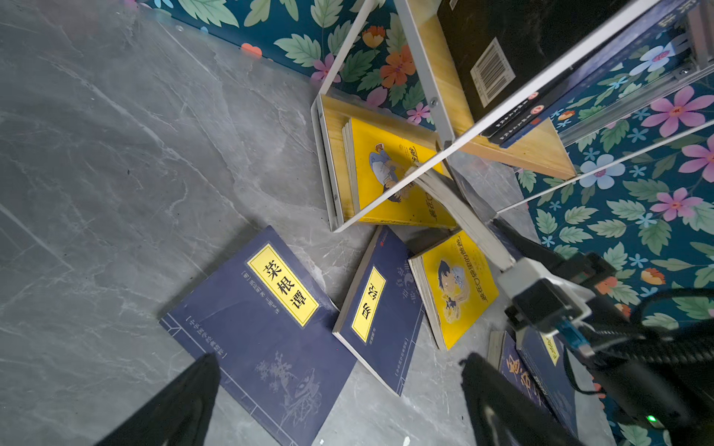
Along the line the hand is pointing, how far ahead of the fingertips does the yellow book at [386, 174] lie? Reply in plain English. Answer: The approach-axis offset between the TCP and the yellow book at [386, 174] is 0.310 meters.
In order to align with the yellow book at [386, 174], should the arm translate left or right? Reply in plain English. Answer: With respect to the fingers, the yellow book at [386, 174] is located on the right.
